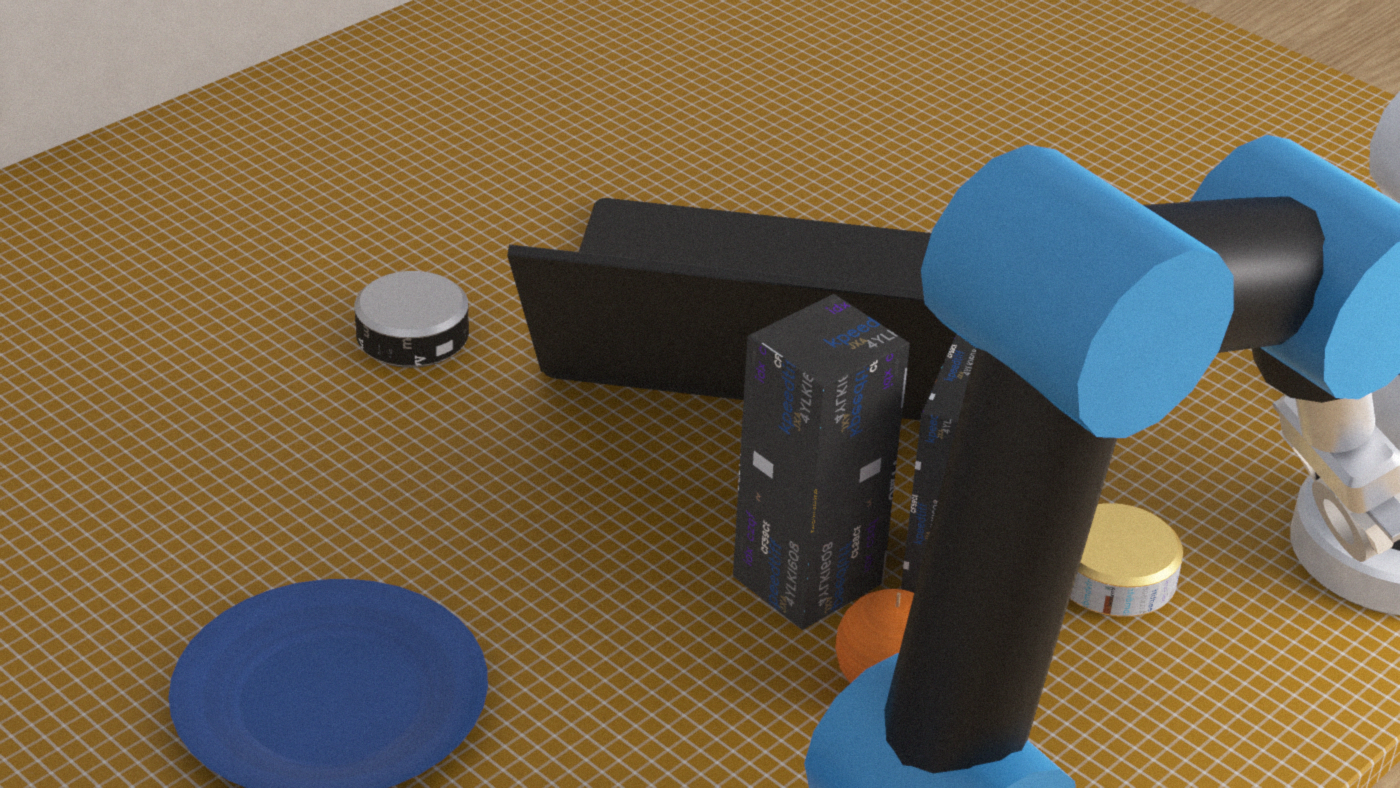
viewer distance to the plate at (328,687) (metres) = 1.6
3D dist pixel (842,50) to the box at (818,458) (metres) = 0.8
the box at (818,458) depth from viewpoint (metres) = 1.5
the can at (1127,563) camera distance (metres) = 1.6
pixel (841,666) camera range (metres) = 1.6
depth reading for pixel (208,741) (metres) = 1.5
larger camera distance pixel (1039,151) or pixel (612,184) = pixel (612,184)
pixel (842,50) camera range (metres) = 2.3
